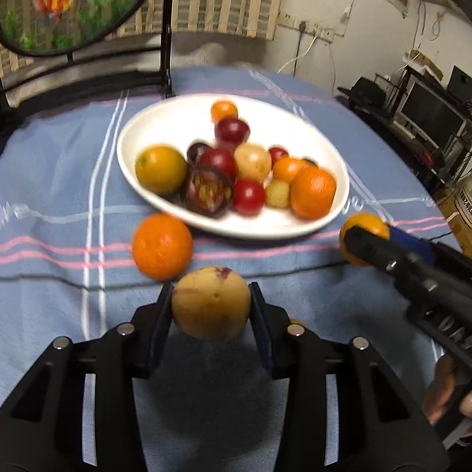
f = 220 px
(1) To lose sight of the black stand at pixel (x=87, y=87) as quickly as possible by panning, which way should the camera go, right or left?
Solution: right
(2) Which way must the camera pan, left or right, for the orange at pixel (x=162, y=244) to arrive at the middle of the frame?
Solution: left
